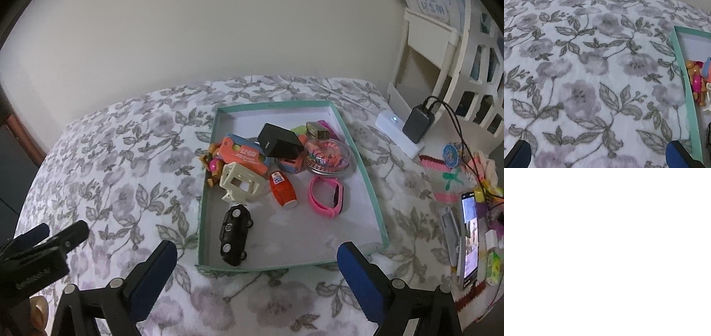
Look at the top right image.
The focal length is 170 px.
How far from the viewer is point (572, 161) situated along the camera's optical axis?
0.705 feet

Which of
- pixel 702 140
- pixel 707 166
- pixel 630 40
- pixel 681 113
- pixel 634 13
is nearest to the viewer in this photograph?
pixel 707 166

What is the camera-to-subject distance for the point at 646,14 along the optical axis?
411 mm

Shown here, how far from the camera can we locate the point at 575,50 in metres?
0.33

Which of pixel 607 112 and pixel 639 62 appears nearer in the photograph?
pixel 607 112

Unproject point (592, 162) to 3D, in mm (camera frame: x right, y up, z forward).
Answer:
(-20, -105, 216)

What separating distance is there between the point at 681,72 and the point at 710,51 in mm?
129

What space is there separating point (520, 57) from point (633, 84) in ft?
0.75

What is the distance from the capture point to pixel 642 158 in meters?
0.22

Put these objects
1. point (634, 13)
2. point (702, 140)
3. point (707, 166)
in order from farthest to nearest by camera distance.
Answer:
point (634, 13), point (702, 140), point (707, 166)

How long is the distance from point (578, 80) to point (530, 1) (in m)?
0.34

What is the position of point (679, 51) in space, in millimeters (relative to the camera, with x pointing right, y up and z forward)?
(135, 61, 304)

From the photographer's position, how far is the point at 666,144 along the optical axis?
234 millimetres

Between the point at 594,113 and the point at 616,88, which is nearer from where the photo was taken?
the point at 594,113

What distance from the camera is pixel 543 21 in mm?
383

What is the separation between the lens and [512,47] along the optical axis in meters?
0.33

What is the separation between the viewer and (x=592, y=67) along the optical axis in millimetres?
307

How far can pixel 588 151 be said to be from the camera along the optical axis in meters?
0.23

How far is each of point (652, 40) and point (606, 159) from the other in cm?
25.7

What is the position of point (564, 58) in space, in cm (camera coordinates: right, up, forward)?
(-8.1, 4.9, 31.8)

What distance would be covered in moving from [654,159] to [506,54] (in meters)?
0.34

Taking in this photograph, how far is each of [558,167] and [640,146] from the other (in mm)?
119

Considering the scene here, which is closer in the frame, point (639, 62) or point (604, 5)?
point (639, 62)
